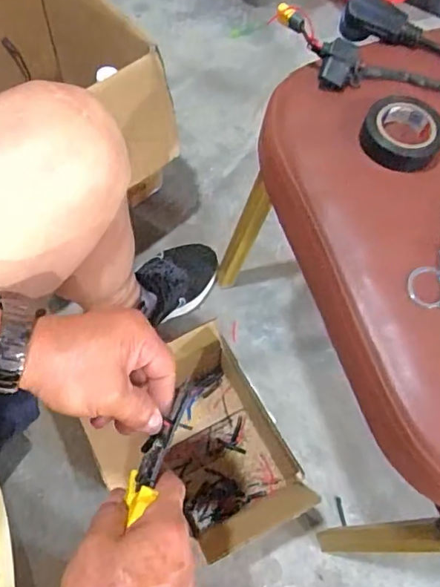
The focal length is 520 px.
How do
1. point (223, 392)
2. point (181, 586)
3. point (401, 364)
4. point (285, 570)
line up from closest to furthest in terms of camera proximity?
1. point (181, 586)
2. point (401, 364)
3. point (285, 570)
4. point (223, 392)

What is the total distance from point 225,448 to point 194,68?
0.75 metres

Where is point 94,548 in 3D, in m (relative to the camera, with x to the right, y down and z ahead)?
(-0.075, 0.153, 0.315)

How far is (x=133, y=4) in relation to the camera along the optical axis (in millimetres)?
1097

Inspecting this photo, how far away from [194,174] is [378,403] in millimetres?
668

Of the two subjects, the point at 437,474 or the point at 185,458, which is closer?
the point at 437,474

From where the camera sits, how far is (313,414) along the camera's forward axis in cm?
78.2

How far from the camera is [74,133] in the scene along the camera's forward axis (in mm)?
356

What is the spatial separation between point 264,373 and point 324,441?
12.8cm

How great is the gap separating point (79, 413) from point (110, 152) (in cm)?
18.5

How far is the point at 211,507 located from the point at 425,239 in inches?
19.30

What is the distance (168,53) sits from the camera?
106.0 cm

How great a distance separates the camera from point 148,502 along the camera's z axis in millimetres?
347

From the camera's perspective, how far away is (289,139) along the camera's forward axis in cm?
41.5

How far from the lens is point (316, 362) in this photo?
2.670 feet

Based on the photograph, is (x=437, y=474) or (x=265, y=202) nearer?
(x=437, y=474)

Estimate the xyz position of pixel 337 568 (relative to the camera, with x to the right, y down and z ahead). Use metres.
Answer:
(0.152, 0.356, 0.699)

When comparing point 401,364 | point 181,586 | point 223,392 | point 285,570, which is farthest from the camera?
point 223,392

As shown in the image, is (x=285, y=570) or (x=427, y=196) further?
(x=285, y=570)

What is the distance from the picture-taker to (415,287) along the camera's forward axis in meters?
0.36

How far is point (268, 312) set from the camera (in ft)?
2.78

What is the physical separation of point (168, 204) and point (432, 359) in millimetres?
645

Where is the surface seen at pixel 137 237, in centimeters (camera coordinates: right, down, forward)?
(-14.2, -9.7, 89.0)
